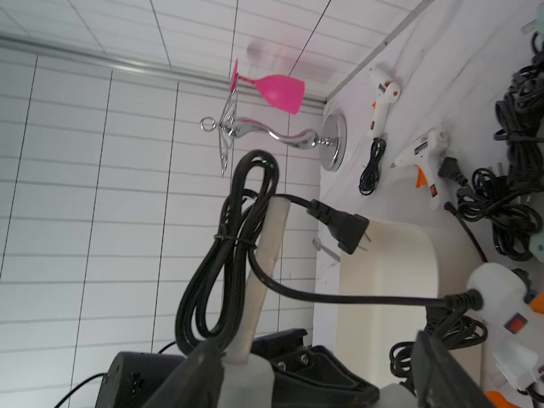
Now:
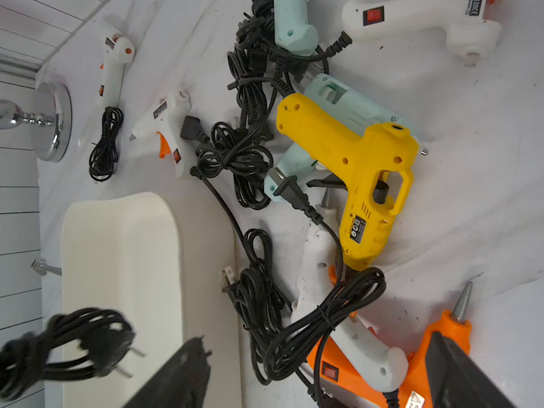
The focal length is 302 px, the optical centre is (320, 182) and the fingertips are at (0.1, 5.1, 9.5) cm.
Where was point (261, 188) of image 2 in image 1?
[524, 243]
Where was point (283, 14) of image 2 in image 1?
out of view
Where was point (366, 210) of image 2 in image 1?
out of view
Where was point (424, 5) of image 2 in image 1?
out of view
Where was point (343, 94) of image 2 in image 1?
out of view
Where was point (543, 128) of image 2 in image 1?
out of view
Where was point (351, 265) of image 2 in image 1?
out of view
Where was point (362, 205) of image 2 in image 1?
out of view
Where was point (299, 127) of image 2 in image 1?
out of view
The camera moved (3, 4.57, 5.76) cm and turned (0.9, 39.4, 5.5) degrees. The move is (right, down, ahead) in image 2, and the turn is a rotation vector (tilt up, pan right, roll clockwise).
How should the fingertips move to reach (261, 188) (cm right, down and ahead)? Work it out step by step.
In image 1: (524, 243)
Lens distortion: small, but non-square pixels can throw off triangulation
Depth by eye ≈ 28.6 cm
Right of the camera = (x − centre x) × depth ÷ focal length = (261 − 320) × 28.6 ÷ 302 = -5.6 cm
Down from the camera = (y − centre y) × depth ÷ focal length = (188 − 182) × 28.6 ÷ 302 = 0.6 cm
Offset = (right, down, depth) − fingertips = (-5.6, 0.6, 28.6) − (0.1, 5.1, 9.5) = (-5.7, -4.5, 19.1) cm
Between the fingers? no
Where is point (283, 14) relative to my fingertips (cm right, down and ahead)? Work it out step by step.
In image 1: out of view, so can't triangulate
Depth by eye ≈ 24.7 cm
Right of the camera ≈ -3.0 cm
Down from the camera ≈ -12.8 cm
Offset = (right, down, depth) − fingertips = (-3.0, -12.8, 24.7) − (0.1, 5.1, 9.5) = (-3.1, -17.9, 15.2) cm
Between the fingers? no
